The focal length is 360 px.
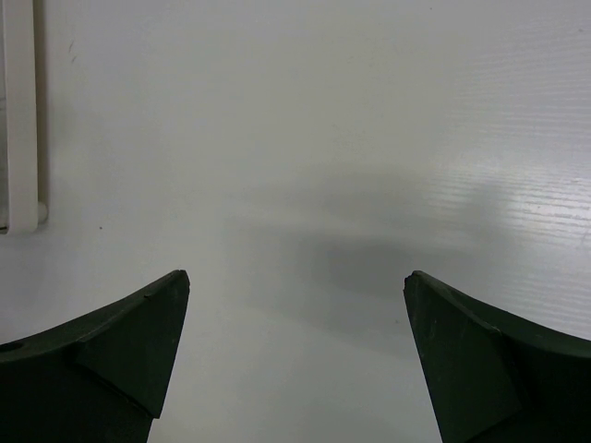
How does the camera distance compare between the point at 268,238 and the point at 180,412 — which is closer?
the point at 268,238

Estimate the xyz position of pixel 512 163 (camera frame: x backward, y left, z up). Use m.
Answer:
(-0.243, -0.142, 0.042)

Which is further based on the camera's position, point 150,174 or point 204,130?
point 150,174

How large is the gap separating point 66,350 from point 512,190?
0.260 meters

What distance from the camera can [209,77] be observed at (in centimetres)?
35.2

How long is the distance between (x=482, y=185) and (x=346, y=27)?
164mm

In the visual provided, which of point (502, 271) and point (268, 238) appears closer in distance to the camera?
point (502, 271)

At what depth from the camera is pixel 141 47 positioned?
0.389 m

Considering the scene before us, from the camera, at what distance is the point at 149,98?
0.388 metres

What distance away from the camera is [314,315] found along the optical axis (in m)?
0.311

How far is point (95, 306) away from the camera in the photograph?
0.441 m

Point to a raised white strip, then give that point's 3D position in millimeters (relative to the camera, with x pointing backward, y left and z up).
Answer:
(20, 111), at (-437, 342, 140)

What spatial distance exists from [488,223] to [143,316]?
0.751 feet

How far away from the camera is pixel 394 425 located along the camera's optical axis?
0.285 meters

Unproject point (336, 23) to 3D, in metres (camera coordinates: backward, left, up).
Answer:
(-0.293, -0.028, 0.165)

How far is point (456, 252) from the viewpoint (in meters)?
0.260

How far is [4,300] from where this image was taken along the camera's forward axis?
0.536 metres

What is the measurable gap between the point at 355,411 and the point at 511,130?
244 mm
